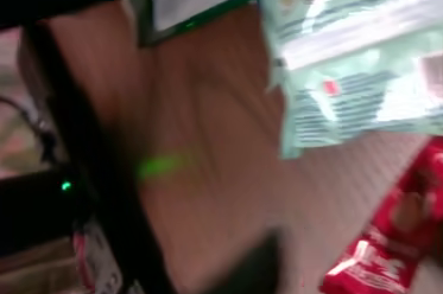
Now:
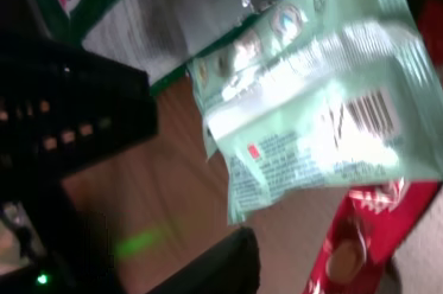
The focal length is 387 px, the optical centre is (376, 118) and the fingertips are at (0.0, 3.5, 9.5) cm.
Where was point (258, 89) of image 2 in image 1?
[355, 23]
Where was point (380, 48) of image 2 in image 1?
out of view
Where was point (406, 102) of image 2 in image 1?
out of view
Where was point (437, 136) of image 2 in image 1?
out of view
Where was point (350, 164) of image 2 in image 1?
out of view
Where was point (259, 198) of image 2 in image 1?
[324, 135]
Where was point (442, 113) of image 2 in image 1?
out of view
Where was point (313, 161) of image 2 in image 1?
[403, 104]
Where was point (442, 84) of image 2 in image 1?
out of view
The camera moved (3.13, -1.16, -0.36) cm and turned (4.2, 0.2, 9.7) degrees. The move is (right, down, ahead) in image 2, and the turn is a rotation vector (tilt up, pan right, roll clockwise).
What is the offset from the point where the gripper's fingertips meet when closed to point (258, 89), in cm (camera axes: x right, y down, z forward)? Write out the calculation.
Match in image 1: (355, 23)
Lens distortion: small
Without the rotation = (355, 23) rotated by (-4.2, -0.2, -9.7) degrees = (341, 57)
Parallax in x = 341 - 258 = 83 px
Pixels from centre = 341 - 376 = -35 px
Depth = (focal length * move right - pixels from centre * move ahead) / parallax = (387 * 3.13 - (-35) * (-0.36)) / 83 = (1211.31 - 12.6) / 83 = 1198.71 / 83 = 14.4 cm
Right of the camera = (x - centre x) * depth / focal length = (258 - 376) * 14.4 / 387 = -4.4 cm
Down from the camera = (y - centre y) * depth / focal length = (89 - 118) * 14.4 / 387 = -1.1 cm
From the fingertips = (right, down, depth) - fingertips = (-4.4, -1.1, 14.4) - (0.0, 3.5, 9.5) = (-4.4, -4.6, 4.9) cm
Is that point where the fingertips would close? no
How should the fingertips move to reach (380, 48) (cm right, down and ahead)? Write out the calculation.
Match in image 1: out of view, so can't triangulate
Depth by eye ≈ 11.8 cm
Right of the camera = (x - centre x) * depth / focal length = (380 - 376) * 11.8 / 387 = 0.1 cm
Down from the camera = (y - centre y) * depth / focal length = (48 - 118) * 11.8 / 387 = -2.1 cm
From the fingertips = (right, down, depth) - fingertips = (0.1, -2.1, 11.8) - (0.0, 3.5, 9.5) = (0.1, -5.6, 2.3) cm
Is that point where the fingertips would close? no
